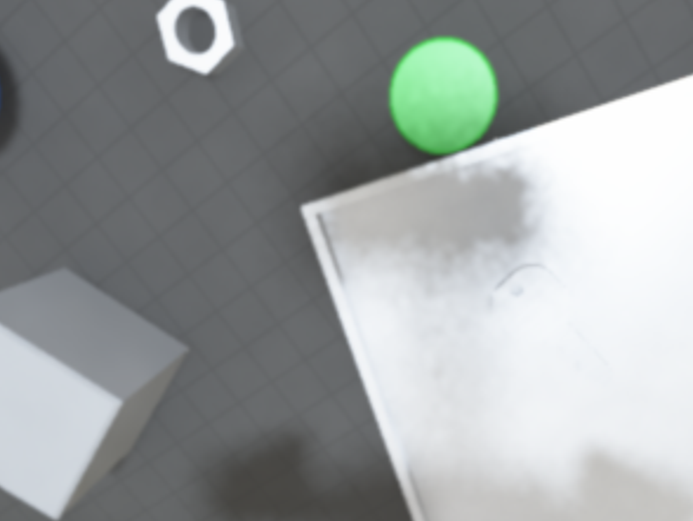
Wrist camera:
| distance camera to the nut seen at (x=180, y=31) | 21.0 centimeters |
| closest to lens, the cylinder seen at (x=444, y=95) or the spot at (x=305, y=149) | The cylinder seen at (x=444, y=95) |
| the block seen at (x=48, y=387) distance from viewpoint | 19.3 centimeters |
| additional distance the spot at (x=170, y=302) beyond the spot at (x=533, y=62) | 3.6 centimeters |
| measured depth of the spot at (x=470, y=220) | 20.7 centimeters |
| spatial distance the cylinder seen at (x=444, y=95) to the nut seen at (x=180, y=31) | 8.0 centimeters |
